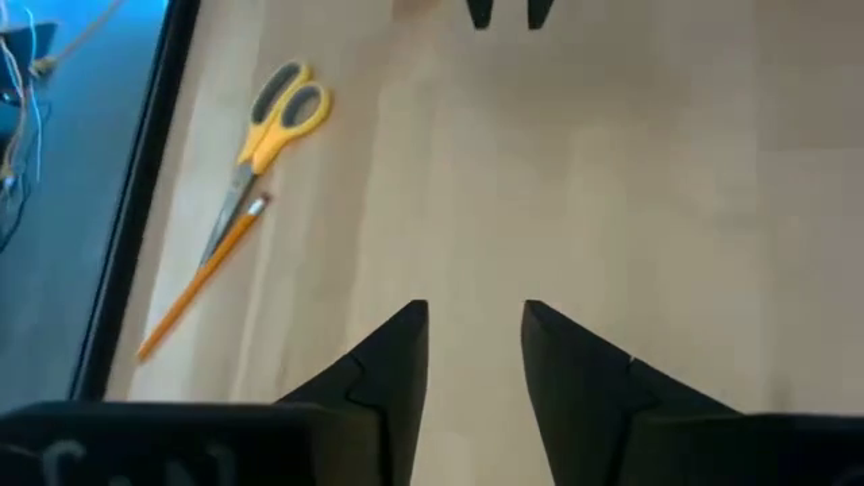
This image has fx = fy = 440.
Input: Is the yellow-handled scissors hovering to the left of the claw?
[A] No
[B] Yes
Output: B
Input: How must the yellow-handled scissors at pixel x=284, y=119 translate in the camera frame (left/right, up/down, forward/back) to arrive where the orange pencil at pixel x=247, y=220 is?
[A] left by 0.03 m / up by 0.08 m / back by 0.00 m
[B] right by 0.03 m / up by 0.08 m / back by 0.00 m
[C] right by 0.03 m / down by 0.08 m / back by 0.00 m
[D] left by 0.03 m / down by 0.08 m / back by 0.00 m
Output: D
